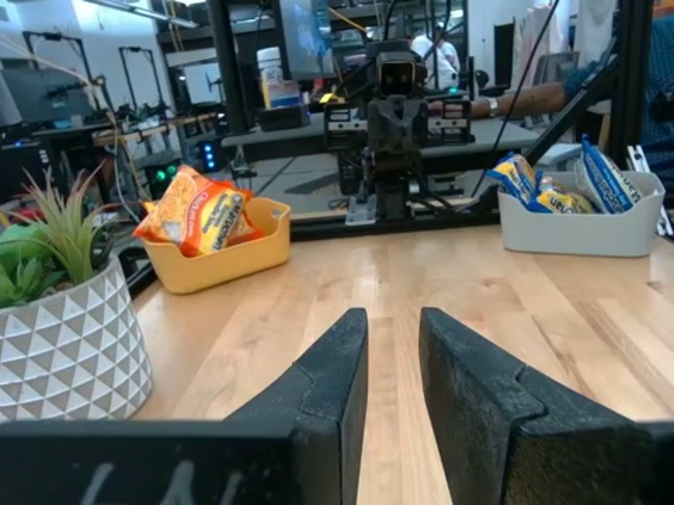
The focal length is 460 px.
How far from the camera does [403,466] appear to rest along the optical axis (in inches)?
11.68

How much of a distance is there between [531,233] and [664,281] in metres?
0.159

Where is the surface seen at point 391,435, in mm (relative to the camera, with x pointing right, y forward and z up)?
(39, 324, -132)

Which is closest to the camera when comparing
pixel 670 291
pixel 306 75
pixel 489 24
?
pixel 670 291

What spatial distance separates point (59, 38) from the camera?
4529 mm

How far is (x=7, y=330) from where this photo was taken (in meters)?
0.311

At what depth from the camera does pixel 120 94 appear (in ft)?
16.462

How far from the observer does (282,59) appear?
3.282 feet

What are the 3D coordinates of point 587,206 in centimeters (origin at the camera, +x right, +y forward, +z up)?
(33.1, 58.5, 6.0)

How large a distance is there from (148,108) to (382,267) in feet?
16.421

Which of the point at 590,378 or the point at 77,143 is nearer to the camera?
the point at 590,378

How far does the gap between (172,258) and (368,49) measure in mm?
377

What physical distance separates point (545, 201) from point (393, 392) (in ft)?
1.171

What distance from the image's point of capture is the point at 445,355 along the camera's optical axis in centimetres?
8.2

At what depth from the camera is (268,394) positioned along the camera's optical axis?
6.6cm

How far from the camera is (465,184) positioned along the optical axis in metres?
1.060

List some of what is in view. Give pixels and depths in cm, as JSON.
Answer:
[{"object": "pale bin", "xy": [576, 230], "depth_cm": 55.8}]
